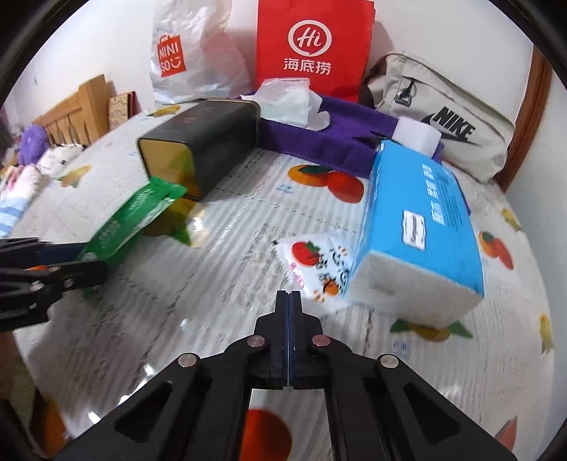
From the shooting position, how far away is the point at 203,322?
12.2cm

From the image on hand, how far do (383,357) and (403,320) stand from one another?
8.4 centimetres

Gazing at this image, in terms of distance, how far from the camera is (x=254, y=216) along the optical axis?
0.184m

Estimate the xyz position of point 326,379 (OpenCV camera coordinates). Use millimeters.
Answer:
(14, 50, 66)

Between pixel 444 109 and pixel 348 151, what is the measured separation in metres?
0.271

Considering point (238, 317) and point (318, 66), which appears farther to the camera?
point (318, 66)

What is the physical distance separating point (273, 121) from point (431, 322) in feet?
0.832

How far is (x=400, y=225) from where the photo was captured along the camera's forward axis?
0.362 feet

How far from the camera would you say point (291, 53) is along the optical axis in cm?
31.6

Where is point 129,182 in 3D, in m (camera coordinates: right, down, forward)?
(-0.188, -0.070, 0.203)

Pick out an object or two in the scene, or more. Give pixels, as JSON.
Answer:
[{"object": "light wooden headboard", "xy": [71, 110]}]

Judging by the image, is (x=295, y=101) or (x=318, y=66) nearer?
(x=295, y=101)

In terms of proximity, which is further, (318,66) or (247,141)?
(318,66)

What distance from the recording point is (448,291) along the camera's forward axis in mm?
96

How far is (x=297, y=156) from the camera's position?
246mm

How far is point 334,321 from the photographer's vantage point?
131 mm

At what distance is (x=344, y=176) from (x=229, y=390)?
231 mm

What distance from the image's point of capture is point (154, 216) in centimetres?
15.0
